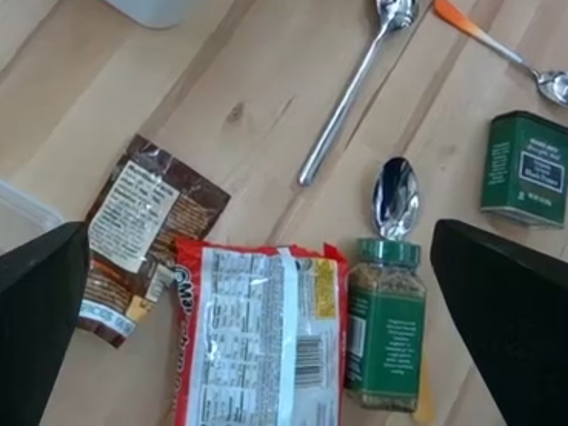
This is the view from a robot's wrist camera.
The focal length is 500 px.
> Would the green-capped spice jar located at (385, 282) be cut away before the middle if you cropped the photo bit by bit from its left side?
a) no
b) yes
a
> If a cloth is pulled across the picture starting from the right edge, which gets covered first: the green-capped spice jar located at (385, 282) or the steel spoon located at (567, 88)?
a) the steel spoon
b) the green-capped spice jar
a
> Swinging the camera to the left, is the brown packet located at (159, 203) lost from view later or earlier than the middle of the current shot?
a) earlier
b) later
b
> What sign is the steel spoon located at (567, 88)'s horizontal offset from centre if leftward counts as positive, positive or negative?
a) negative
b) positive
a
